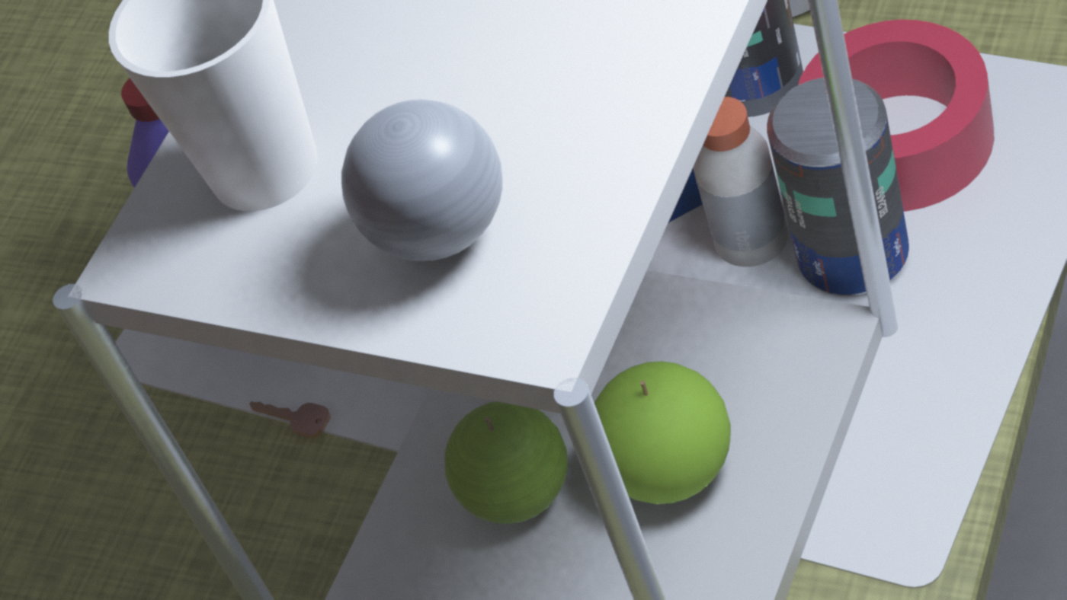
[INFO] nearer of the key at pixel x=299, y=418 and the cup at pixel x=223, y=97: cup
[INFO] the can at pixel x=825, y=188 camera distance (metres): 1.24
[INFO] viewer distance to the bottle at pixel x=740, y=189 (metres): 1.30
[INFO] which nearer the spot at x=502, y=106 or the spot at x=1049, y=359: spot at x=502, y=106
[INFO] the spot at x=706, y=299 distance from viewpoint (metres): 1.32
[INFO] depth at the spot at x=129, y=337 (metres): 1.43
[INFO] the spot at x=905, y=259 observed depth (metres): 1.32
